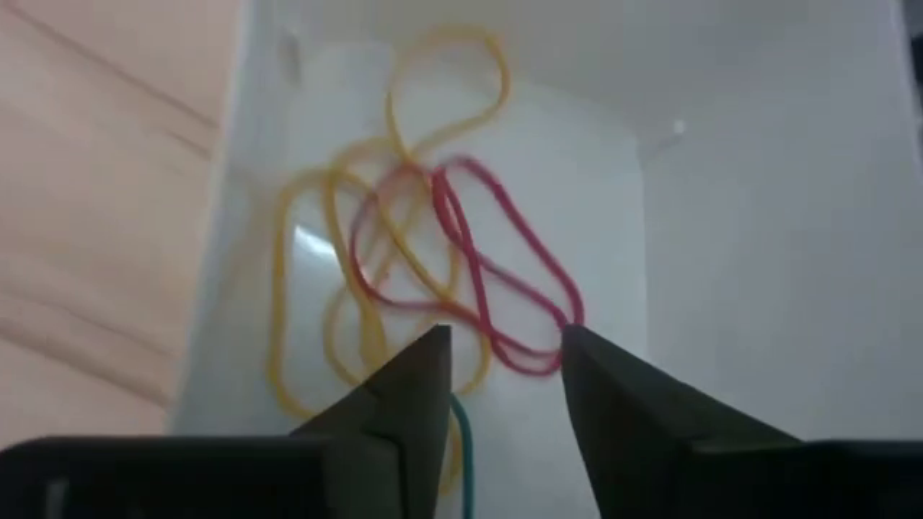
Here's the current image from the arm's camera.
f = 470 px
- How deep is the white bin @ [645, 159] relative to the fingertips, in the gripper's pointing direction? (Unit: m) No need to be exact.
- 0.08 metres
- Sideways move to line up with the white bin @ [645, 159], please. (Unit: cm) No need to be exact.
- right: 6 centimetres
